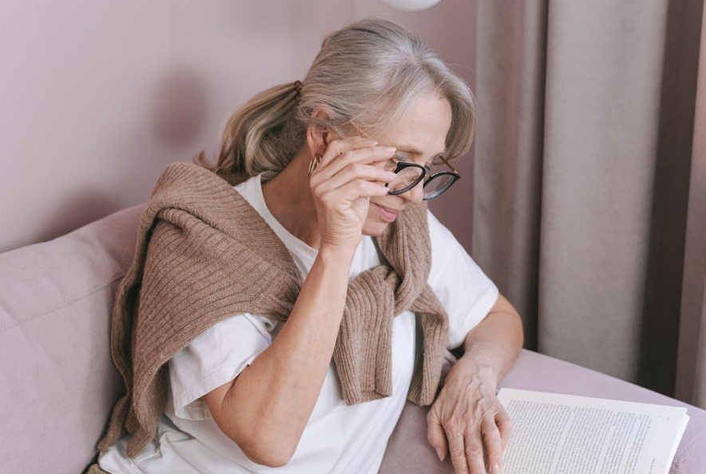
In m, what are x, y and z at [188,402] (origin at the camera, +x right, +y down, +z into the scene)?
(-0.25, 0.25, 1.15)

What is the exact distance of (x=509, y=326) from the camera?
1579mm

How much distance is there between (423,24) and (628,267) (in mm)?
903

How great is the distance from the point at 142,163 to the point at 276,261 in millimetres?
586

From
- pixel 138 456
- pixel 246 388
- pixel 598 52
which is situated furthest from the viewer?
pixel 598 52

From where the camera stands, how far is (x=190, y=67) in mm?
1768

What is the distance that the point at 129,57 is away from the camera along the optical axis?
1608 mm

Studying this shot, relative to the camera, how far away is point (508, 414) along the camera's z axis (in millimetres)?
1350

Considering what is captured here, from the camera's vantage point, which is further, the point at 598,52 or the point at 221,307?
the point at 598,52

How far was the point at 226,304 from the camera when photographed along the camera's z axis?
1.15 meters

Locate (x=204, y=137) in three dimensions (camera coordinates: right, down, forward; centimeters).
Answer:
(-37, -25, 186)

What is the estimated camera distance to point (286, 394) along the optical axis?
112 cm

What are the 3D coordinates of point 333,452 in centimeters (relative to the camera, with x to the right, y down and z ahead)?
(-3, 38, 130)

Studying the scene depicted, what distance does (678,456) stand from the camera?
1.20 meters

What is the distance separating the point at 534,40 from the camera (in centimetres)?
185

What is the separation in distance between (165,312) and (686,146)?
129cm

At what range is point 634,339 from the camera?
73.4 inches

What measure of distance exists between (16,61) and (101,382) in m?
0.61

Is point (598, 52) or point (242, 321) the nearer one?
point (242, 321)

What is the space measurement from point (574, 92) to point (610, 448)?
86 centimetres

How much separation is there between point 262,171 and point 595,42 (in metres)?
0.82

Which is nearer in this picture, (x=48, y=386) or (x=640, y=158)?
(x=48, y=386)

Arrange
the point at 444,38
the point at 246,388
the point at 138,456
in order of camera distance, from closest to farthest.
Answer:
the point at 246,388 → the point at 138,456 → the point at 444,38
